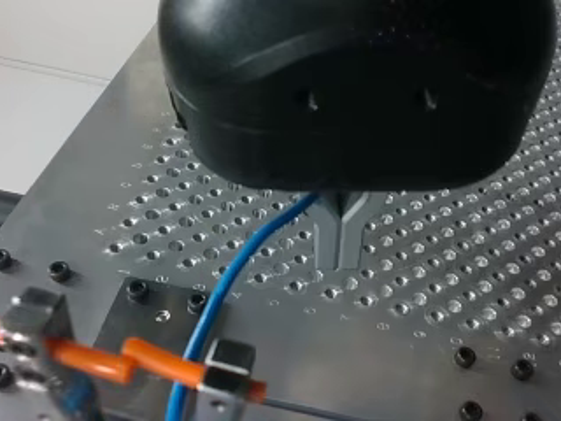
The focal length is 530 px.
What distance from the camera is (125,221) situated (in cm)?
31.2

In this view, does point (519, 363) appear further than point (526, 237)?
No

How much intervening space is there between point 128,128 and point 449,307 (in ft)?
0.790

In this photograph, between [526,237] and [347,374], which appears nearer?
[347,374]

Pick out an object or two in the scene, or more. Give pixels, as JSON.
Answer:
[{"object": "blue cable", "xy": [237, 264]}]

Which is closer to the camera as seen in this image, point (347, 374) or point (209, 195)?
point (347, 374)

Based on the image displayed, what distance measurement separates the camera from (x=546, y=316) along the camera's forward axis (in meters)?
0.305

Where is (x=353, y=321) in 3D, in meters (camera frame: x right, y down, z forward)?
(0.039, 0.060, 0.283)

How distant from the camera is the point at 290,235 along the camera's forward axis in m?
0.322

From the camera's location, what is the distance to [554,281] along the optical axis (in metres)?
0.326

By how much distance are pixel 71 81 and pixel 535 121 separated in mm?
1471

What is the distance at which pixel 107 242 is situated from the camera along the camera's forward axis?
0.298 meters

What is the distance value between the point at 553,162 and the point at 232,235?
0.890 ft

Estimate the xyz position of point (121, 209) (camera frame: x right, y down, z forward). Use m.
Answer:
(-0.093, 0.000, 0.318)

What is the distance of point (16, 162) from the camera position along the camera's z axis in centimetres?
135.4

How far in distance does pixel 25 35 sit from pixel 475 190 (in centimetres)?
151.7

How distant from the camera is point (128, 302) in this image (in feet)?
0.879

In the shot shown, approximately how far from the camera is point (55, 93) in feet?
5.157
